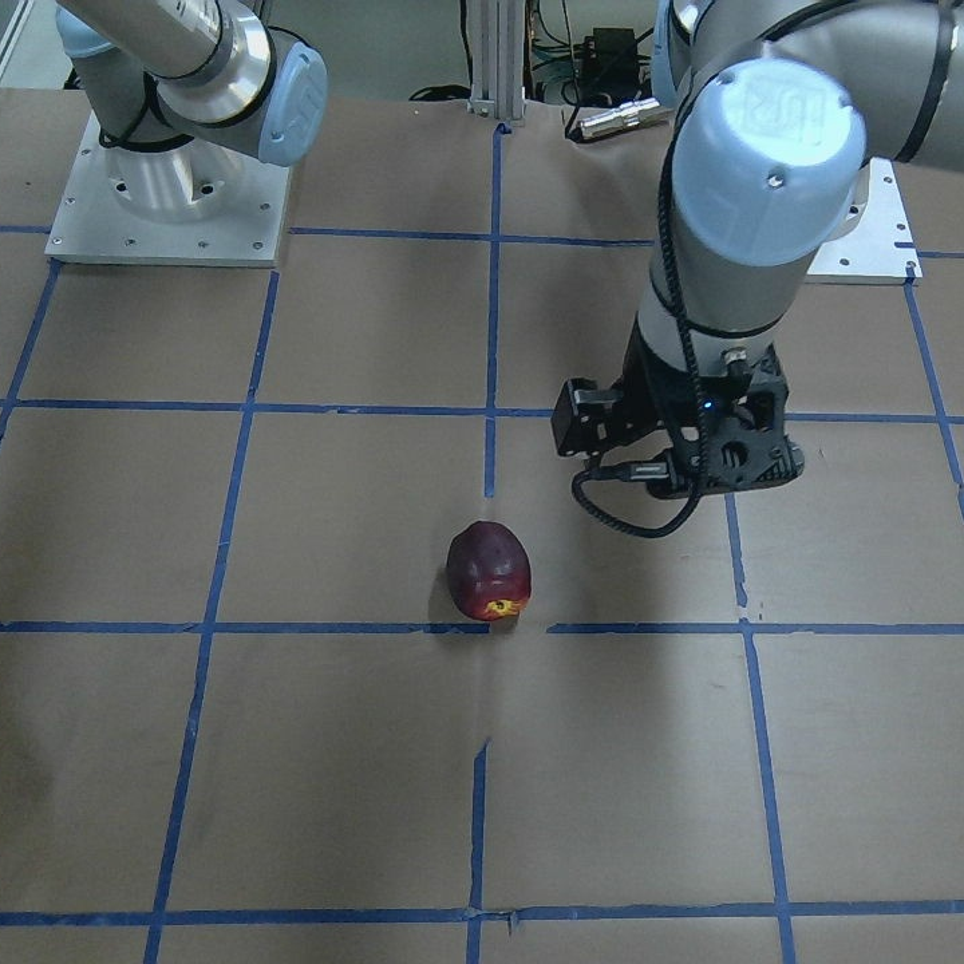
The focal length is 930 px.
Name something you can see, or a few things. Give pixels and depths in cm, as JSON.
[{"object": "dark red apple", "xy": [488, 565], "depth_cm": 80.5}, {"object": "aluminium frame post", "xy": [496, 27], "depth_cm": 109.0}]
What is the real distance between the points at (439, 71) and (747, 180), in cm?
211.8
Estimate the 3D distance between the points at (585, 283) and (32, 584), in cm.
63.9
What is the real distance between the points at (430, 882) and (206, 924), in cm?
17.2
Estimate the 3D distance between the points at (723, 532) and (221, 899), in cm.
54.0
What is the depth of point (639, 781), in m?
0.793
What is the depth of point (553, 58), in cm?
229.3
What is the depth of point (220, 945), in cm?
71.4
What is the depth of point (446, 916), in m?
0.733
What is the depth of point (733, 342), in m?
0.475
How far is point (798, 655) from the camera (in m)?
0.857
